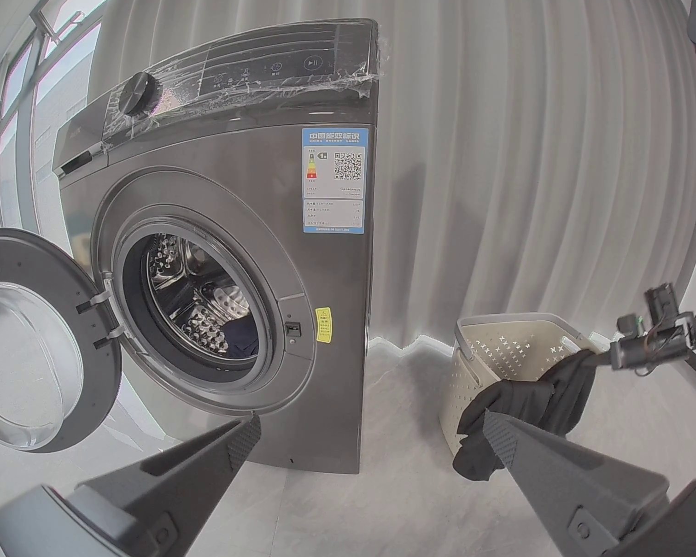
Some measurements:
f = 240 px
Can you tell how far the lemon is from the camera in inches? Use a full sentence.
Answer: I can't spot any lemon.
